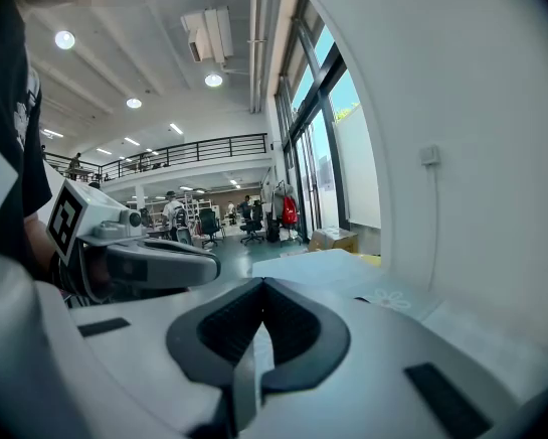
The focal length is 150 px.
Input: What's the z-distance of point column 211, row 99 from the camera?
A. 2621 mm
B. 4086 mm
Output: B. 4086 mm
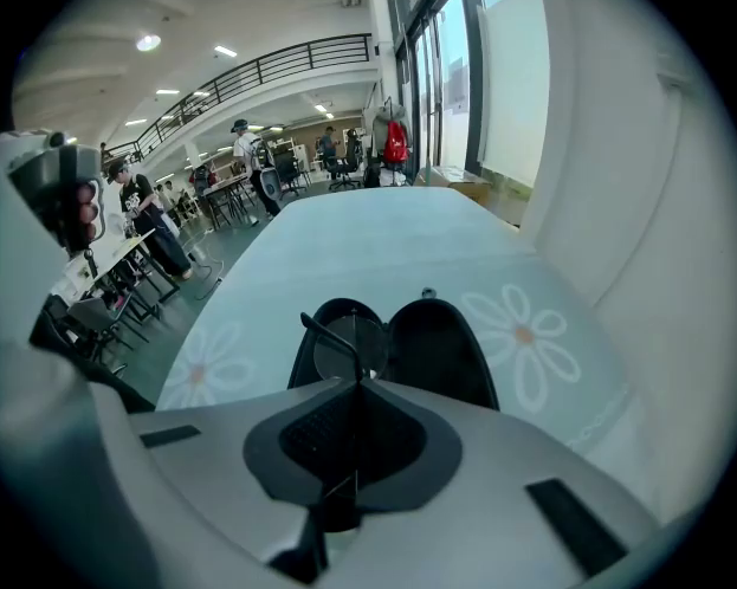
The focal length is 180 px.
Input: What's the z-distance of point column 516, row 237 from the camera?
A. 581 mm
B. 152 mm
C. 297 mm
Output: C. 297 mm
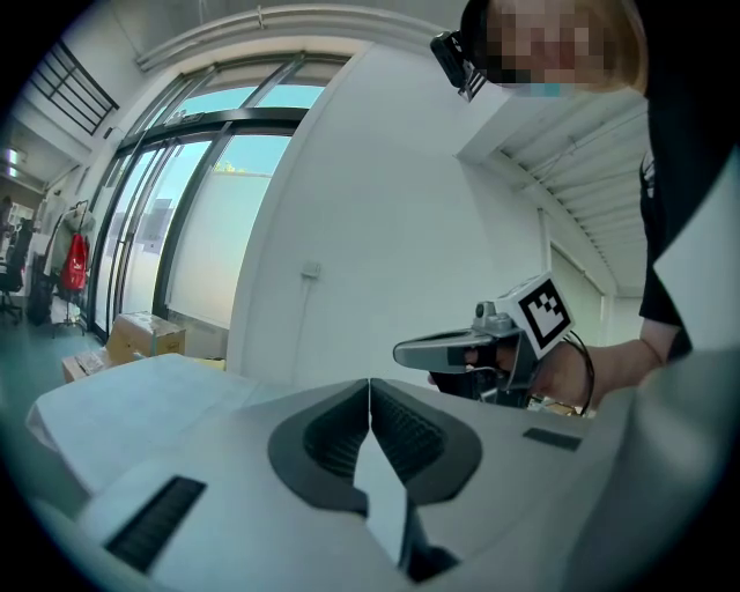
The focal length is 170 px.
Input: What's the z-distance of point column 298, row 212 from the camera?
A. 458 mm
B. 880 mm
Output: B. 880 mm
